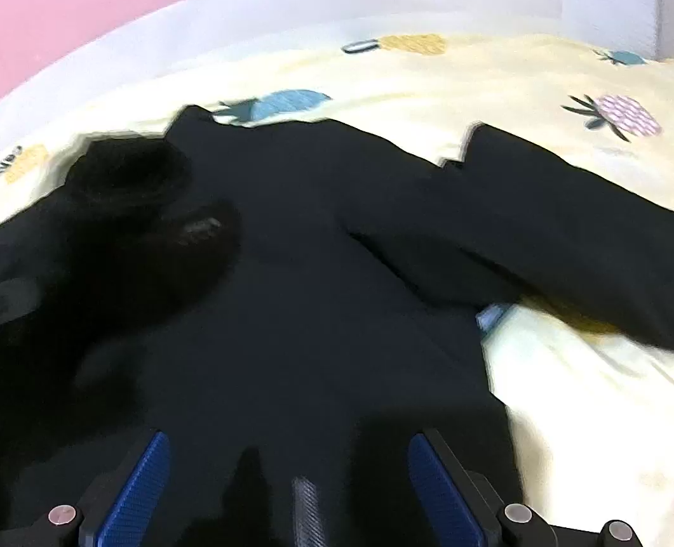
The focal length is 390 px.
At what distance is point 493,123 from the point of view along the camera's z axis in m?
0.417

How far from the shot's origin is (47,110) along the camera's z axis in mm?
610

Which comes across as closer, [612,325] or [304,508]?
[304,508]

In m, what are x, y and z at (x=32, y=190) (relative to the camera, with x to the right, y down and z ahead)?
(-0.468, -0.155, 0.477)

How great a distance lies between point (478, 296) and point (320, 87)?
1.385 feet

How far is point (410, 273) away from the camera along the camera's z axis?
0.721ft

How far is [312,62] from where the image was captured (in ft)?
1.892

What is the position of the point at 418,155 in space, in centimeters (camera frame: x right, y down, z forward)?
(8.1, -11.7, 37.0)

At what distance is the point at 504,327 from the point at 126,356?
0.227 meters

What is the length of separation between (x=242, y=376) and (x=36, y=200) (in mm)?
477

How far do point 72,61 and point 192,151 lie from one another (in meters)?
0.514

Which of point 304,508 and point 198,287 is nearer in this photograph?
point 304,508

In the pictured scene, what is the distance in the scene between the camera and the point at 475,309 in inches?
8.43

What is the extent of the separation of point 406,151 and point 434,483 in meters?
0.319

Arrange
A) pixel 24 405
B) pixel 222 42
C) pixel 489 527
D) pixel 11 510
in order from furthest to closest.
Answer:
pixel 222 42 → pixel 24 405 → pixel 11 510 → pixel 489 527

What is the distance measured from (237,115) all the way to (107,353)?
38.1 cm

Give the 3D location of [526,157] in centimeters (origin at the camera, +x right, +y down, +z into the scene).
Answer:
(14.2, -9.0, 26.3)

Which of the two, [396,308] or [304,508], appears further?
[396,308]

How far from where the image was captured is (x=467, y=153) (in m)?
0.269

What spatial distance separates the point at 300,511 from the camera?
0.134 meters

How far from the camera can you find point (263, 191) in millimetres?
302

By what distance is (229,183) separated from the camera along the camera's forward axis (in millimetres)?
320

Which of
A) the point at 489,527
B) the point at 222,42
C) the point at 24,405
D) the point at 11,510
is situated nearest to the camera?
the point at 489,527
